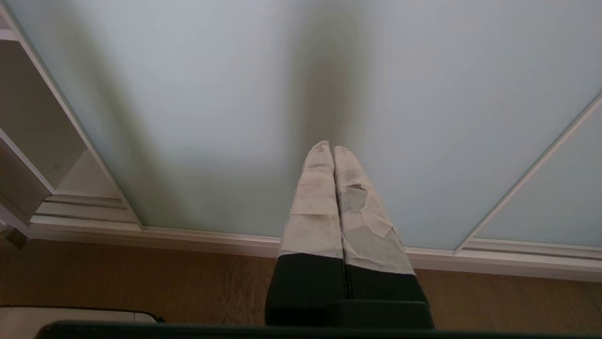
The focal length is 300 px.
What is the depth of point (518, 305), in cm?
82.9
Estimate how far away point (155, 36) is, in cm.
39.7
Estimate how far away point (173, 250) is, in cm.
85.1
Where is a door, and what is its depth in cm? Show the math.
Position in the image: (282, 94)
Endpoints: (82, 125), (566, 125)
Span in pixels = 566 - 82 = 484 px
Actual span ~ 82.4 cm
Depth = focal length * actual span / span in pixels = 300 * 82.4 / 484 = 51.1 cm
